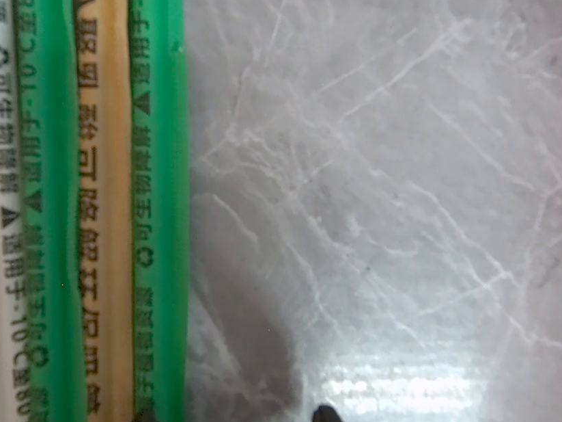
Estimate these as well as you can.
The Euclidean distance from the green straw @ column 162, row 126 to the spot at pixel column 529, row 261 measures 88 millimetres.
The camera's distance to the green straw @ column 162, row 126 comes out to 91 millimetres.
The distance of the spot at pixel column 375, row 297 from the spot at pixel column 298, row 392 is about 27 millimetres.
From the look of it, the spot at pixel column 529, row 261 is 112 millimetres from the camera.
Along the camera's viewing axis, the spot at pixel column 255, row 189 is 99 millimetres out.
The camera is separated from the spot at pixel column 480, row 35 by 101 millimetres.
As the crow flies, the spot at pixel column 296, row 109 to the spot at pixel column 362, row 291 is 41 millimetres.
